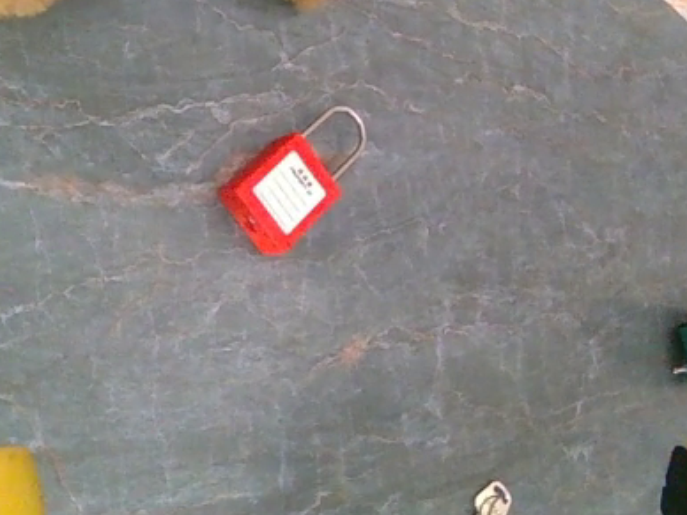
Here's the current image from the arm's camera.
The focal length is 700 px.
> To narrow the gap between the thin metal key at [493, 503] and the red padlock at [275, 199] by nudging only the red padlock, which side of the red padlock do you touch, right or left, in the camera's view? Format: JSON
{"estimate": "left"}
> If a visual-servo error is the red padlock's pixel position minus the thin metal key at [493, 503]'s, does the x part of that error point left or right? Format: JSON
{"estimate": "left"}
